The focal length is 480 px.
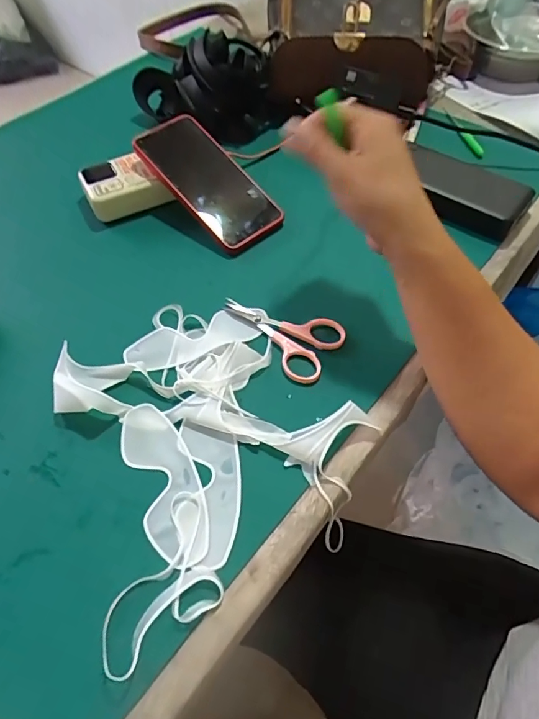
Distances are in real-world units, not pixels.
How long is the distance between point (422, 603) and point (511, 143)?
1.690 ft

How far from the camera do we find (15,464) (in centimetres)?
35.8

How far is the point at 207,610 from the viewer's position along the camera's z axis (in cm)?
29.1

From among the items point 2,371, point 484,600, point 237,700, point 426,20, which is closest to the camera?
point 2,371

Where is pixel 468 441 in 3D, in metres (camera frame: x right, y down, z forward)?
(0.157, 0.064, 0.375)

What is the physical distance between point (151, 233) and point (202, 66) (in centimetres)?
22.3

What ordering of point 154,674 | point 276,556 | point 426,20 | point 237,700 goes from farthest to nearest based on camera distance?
point 237,700
point 426,20
point 276,556
point 154,674

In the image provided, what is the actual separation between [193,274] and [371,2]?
0.422 m

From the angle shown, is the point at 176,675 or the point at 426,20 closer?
the point at 176,675

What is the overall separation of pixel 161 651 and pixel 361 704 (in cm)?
26.9

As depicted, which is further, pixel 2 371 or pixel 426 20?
pixel 426 20

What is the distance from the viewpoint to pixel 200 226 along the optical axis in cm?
48.2

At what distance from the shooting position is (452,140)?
564 millimetres

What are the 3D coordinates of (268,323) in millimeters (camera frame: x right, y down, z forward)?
(-1, -31, 419)

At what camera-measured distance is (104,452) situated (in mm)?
359

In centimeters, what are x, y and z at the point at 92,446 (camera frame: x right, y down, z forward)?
(-13.5, 6.6, 36.2)

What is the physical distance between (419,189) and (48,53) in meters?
2.725

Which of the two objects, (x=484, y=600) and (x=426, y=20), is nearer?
(x=484, y=600)

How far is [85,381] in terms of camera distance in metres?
0.385

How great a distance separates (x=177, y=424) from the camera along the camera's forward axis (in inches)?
14.50

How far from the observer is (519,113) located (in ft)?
2.026

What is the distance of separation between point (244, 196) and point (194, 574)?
36.9cm

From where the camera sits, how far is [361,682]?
45.8cm
